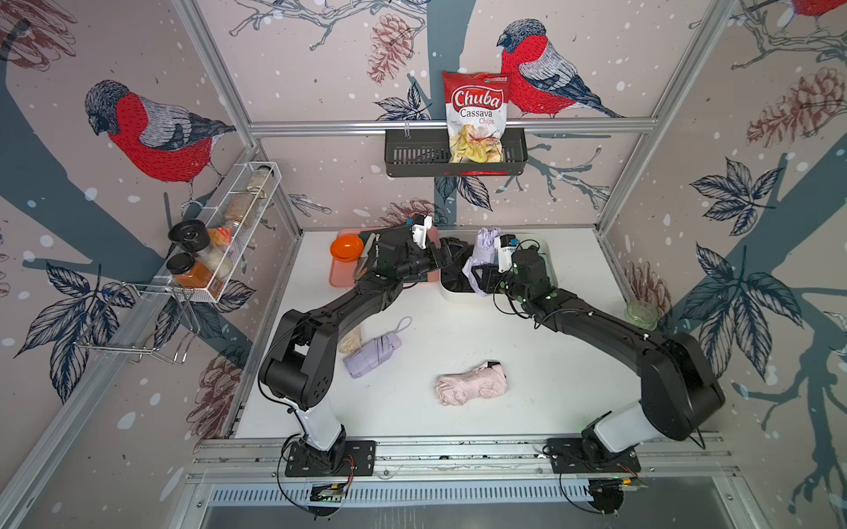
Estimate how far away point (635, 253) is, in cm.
111.4
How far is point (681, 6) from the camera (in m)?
0.749
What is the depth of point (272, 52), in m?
0.814
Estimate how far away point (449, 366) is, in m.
0.892
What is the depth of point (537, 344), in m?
0.929
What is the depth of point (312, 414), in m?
0.538
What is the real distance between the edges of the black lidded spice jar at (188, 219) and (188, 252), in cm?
7.1
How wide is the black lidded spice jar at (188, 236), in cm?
7.0
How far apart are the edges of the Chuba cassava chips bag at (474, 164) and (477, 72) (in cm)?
23.3
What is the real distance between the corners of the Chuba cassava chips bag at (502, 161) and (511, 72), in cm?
22.5
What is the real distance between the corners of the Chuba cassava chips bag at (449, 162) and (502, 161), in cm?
14.5
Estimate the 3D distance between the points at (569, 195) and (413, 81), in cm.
69.5
